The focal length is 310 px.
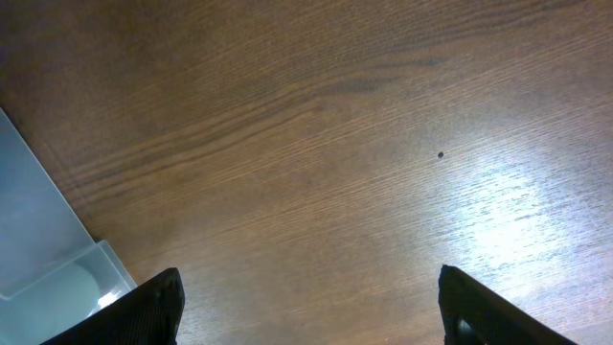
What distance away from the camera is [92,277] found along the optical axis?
0.299 meters

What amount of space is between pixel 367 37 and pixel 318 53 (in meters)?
0.038

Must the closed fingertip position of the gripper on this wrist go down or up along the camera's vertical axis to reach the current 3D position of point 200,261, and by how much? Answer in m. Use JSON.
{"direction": "down", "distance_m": 0.051}

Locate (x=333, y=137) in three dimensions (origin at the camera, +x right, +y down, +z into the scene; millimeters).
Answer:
(25, -28, 257)

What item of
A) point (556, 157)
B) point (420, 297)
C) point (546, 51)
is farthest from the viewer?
point (420, 297)

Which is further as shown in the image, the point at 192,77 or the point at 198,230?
the point at 198,230

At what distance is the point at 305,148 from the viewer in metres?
0.261

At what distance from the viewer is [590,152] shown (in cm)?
25.0

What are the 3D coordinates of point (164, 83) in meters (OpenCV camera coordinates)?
(-0.114, -0.071, 0.252)

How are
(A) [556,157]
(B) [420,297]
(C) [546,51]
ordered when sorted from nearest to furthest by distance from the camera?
(C) [546,51] → (A) [556,157] → (B) [420,297]

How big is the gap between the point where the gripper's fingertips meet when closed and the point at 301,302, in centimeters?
23.1

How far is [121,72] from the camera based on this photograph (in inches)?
9.90

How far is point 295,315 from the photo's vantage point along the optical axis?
1.020ft

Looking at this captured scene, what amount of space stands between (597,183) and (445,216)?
0.407 feet

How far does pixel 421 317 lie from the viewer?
11.95 inches

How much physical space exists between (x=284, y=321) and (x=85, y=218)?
21.7 cm

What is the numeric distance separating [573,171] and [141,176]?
1.210ft

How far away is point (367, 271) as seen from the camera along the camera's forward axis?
29.2 cm

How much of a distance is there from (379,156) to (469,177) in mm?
79

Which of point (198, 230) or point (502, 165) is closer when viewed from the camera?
point (502, 165)

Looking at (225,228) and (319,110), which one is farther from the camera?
(225,228)

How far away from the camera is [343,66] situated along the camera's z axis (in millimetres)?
241

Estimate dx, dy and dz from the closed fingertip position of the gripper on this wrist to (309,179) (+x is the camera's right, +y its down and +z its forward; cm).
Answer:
(0.5, -2.8, 17.4)

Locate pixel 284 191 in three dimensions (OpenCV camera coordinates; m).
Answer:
(-0.016, 0.017, 0.273)

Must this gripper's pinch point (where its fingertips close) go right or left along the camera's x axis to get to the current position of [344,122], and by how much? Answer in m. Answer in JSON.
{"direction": "right", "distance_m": 0.033}

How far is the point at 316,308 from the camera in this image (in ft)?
1.007

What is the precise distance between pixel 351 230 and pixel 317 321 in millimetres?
106
